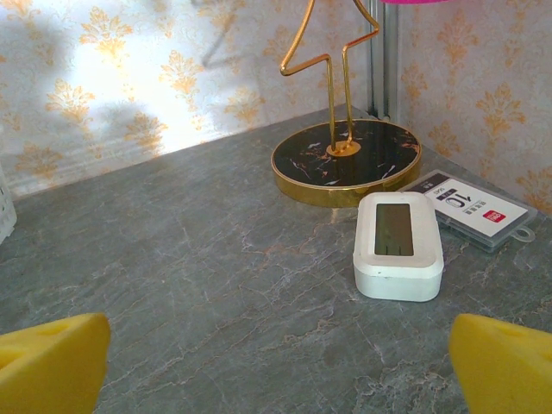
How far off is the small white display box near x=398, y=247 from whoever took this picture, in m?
0.221 metres.
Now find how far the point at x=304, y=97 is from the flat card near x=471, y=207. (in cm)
31.2 centimetres.
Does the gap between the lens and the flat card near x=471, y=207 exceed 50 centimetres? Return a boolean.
False
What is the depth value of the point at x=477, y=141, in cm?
37.8 centimetres.
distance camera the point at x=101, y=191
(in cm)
41.7 centimetres.
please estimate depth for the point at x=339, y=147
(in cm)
35.8 centimetres.
